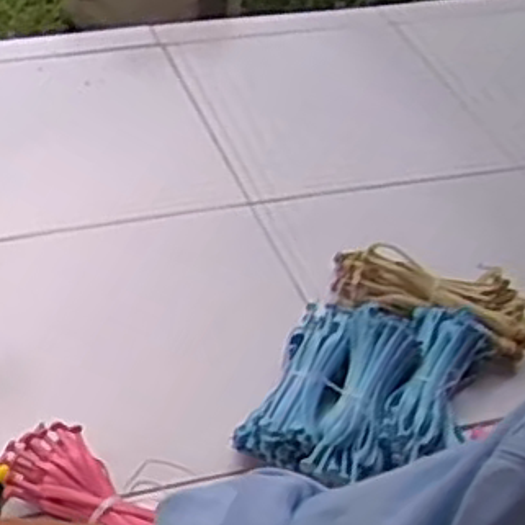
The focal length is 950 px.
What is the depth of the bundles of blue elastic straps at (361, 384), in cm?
96.2
